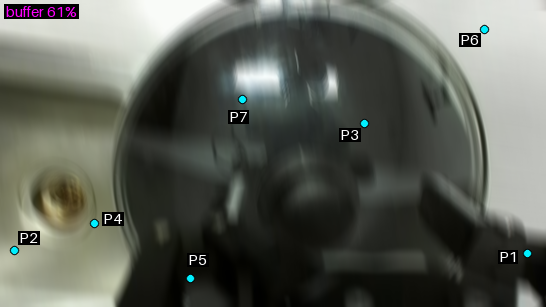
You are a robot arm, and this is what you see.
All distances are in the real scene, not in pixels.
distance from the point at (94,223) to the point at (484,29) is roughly 57.9 centimetres
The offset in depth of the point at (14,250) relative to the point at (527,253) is 38.8 centimetres.
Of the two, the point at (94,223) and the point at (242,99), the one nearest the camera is the point at (242,99).
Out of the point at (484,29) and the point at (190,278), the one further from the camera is the point at (484,29).
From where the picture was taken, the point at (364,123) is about 21.3 centimetres away.
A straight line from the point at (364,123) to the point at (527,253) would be 12.0 centimetres long.
